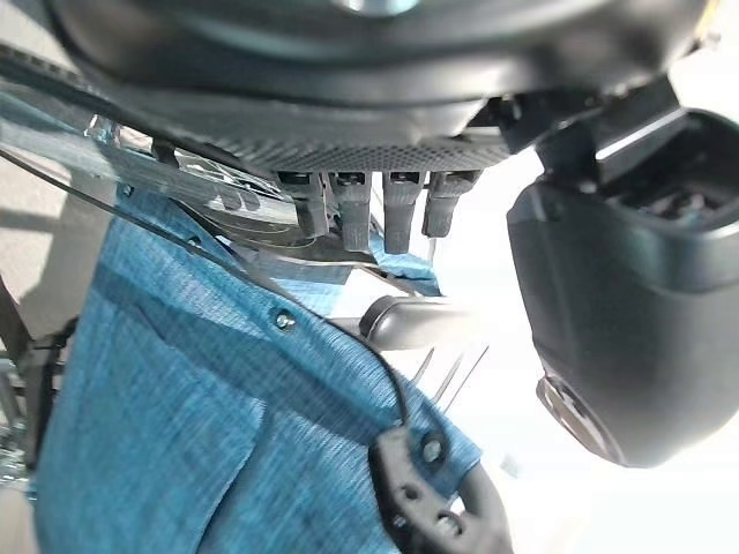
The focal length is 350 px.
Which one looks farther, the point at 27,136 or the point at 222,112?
the point at 27,136

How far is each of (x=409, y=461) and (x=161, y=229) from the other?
208 mm

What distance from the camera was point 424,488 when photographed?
133 mm

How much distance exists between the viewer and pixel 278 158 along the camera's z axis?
0.076 metres

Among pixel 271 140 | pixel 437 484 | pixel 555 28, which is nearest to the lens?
pixel 555 28

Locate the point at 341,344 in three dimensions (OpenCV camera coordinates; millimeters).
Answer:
(-22, 27, 175)

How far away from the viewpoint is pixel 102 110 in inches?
5.85

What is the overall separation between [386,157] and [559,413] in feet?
0.260

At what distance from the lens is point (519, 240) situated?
0.073 metres

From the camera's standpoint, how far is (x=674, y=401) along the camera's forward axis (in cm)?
6.3

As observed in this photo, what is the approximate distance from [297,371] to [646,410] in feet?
0.495

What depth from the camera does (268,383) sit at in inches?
7.57

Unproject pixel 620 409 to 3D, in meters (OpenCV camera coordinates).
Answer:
(0.048, 0.024, 0.071)

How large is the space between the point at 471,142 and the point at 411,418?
0.127 m

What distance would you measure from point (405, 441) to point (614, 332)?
11.5 centimetres

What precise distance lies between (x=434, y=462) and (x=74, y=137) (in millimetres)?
226

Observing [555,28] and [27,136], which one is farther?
[27,136]

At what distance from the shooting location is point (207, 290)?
8.46 inches

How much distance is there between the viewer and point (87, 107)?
148 millimetres

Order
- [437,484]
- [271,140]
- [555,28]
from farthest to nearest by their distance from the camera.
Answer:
[437,484], [271,140], [555,28]

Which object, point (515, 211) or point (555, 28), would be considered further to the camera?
point (515, 211)

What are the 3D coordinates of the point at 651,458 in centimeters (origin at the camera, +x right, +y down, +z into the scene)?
(5.5, 3.5, 7.3)

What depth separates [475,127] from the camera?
0.235 ft
